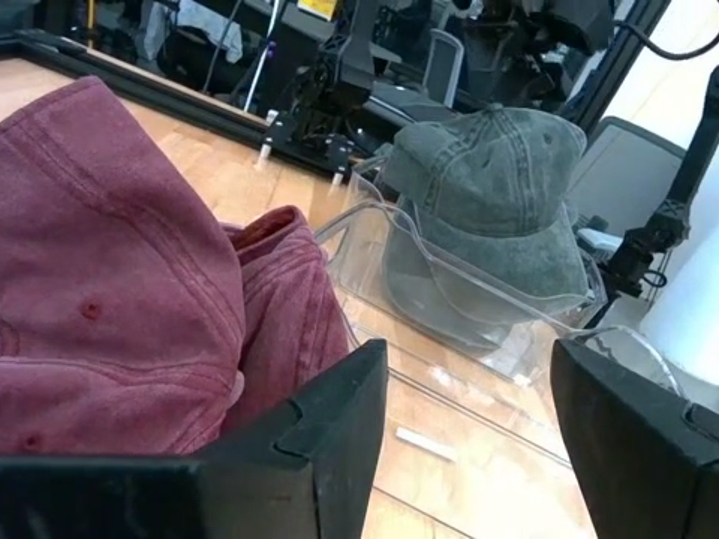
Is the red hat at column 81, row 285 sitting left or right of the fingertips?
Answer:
Left.
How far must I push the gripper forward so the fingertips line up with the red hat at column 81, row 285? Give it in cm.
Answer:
Roughly 8.1cm.
